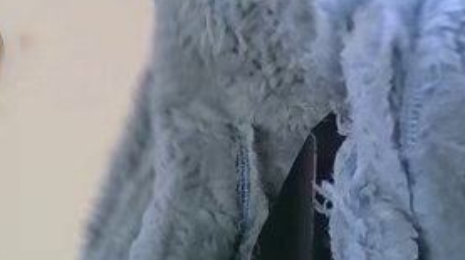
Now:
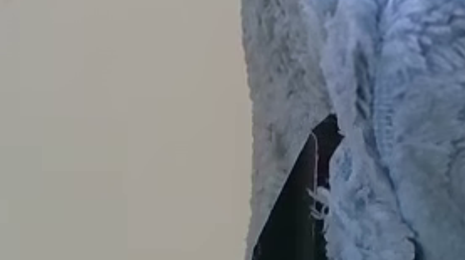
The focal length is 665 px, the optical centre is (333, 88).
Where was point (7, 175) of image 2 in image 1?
out of view
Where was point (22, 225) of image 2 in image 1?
out of view
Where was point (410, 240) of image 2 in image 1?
moved
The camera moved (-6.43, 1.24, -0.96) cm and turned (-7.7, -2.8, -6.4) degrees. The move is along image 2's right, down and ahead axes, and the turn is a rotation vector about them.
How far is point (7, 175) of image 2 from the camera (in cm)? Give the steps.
Match in image 1: out of view, so can't triangulate
Depth ≈ 19.6 cm
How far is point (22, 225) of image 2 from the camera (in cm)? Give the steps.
Match in image 1: out of view, so can't triangulate
Depth ≈ 18.9 cm
